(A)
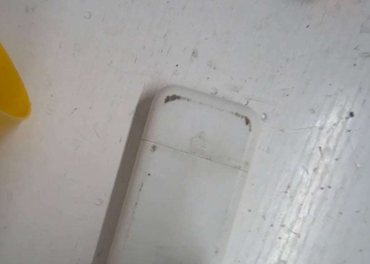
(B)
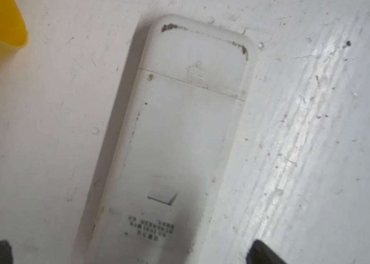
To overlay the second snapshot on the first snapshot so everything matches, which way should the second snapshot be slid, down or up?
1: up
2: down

2

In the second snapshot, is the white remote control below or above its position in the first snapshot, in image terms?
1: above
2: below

1

